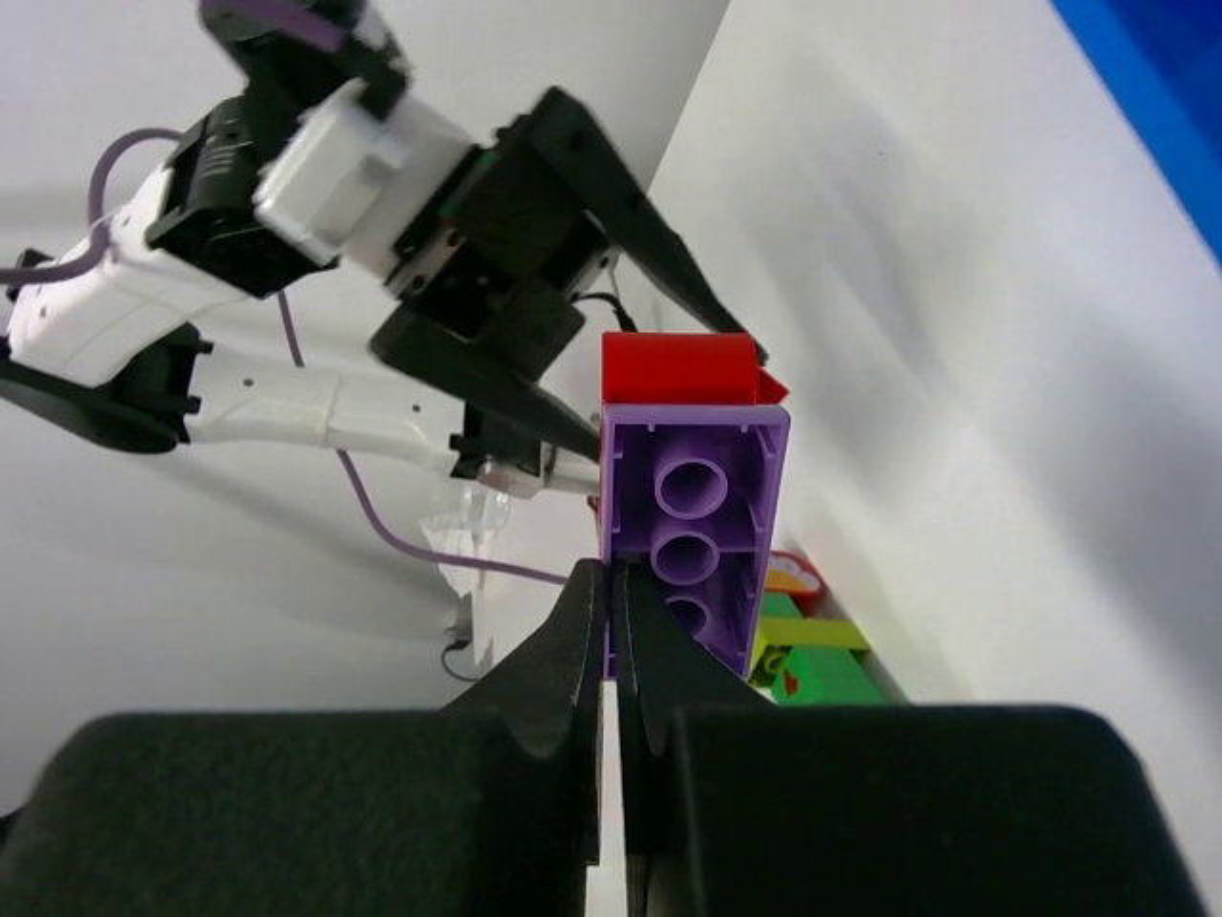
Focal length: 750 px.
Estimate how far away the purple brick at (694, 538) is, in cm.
13.4
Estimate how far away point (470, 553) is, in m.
1.132
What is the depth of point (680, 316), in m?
0.648
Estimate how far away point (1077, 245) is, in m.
0.300
